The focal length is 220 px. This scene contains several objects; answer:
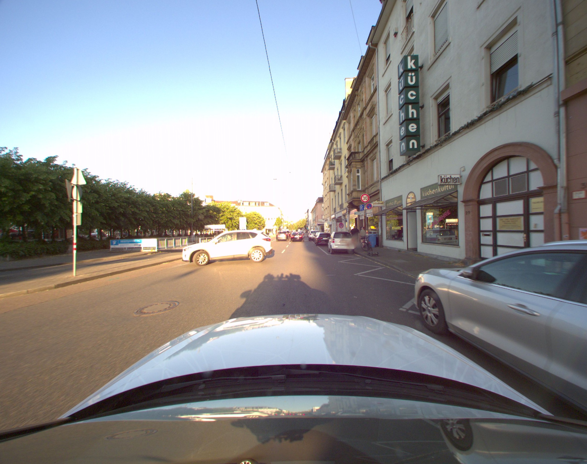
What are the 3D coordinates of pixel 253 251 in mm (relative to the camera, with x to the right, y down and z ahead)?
(-2225, 1026, 11119)

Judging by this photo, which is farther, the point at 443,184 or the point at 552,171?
the point at 443,184

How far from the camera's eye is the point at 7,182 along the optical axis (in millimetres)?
13090

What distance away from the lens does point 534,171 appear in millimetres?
6255

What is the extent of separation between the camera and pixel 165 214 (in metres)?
32.5

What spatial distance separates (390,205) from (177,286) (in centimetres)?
1402

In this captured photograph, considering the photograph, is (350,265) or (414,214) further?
(414,214)

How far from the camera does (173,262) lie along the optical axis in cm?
1331

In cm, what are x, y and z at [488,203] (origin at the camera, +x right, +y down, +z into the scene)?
(673, -95, 775)

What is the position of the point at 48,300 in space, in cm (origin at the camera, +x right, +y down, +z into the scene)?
(-641, 177, 565)

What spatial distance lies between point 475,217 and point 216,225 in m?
40.9

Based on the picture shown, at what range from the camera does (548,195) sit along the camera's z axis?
5.69m

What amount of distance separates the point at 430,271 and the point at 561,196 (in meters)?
4.71

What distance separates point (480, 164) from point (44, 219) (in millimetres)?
24988

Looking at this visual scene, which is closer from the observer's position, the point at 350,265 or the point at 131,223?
the point at 350,265

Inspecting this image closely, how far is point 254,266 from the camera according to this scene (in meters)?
10.0

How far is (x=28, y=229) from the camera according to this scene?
15.2 meters

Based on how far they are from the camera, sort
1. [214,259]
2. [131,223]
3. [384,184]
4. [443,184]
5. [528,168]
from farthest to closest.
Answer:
[131,223], [384,184], [214,259], [443,184], [528,168]

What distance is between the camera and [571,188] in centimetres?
522

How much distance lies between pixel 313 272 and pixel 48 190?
775 inches

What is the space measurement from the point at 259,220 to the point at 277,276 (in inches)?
2186

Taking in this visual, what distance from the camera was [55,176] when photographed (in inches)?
653

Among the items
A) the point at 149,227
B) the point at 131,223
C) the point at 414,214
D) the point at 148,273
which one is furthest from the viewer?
the point at 149,227
